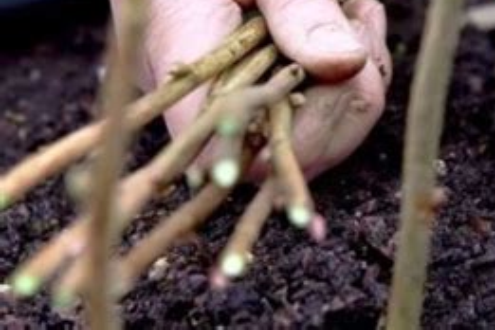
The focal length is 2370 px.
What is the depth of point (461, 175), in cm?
108.1
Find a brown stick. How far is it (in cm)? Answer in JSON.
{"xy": [139, 192], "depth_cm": 86.2}
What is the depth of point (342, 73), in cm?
98.0
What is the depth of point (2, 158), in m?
1.186
